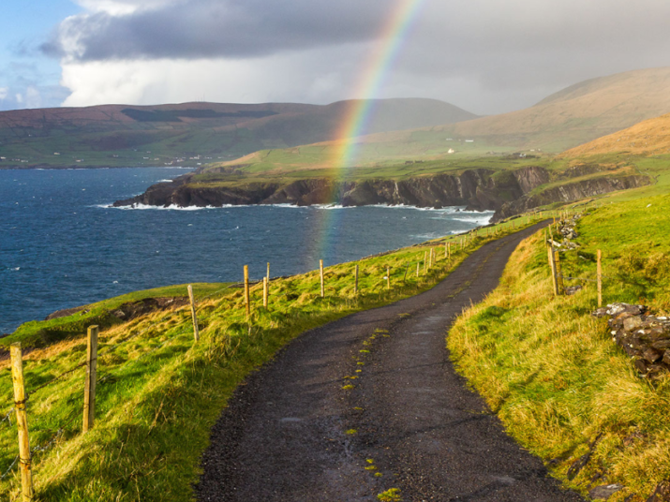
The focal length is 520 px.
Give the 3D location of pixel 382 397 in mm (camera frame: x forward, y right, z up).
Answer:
(14563, 1332, -4089)

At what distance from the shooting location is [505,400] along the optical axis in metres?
13.8

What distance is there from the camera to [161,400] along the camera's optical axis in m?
12.7

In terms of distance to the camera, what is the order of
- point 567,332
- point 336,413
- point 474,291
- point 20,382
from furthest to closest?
point 474,291
point 567,332
point 336,413
point 20,382

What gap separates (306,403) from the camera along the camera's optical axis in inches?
557

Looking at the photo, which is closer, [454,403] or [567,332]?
[454,403]

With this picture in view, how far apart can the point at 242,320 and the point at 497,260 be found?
38557mm

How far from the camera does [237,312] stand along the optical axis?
29.8 metres

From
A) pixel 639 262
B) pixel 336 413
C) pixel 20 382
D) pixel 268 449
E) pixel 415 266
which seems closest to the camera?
pixel 20 382

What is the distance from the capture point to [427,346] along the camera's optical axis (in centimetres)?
2023

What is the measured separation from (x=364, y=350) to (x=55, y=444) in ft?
34.9

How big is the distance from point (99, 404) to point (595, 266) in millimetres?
28272

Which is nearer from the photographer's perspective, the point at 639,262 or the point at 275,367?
the point at 275,367

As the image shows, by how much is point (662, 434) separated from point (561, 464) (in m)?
1.94

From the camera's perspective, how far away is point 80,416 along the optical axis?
14.1 meters

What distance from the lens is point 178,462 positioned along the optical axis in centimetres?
1046

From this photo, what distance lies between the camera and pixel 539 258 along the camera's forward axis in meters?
39.9

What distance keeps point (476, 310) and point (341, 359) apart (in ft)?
27.1

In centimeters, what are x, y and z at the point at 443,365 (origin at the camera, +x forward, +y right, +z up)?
(1767, 368, -389)

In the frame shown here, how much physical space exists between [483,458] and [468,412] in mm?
2626

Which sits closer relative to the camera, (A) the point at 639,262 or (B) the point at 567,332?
(B) the point at 567,332

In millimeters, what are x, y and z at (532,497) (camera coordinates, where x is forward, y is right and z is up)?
(9322, 3534, -4417)

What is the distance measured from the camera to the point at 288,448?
37.5 feet
